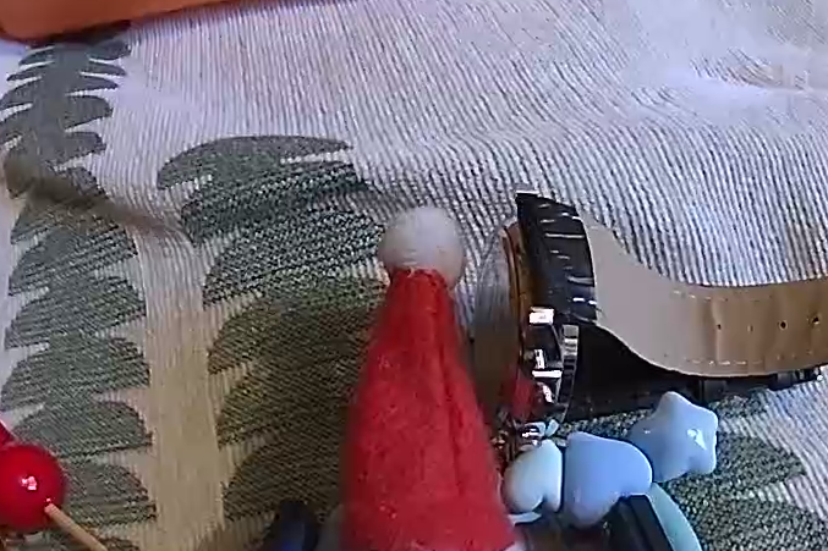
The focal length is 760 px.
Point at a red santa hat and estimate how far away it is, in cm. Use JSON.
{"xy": [431, 550], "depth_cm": 9.8}
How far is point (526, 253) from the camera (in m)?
0.111
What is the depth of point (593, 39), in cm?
18.9
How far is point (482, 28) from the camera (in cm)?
19.5
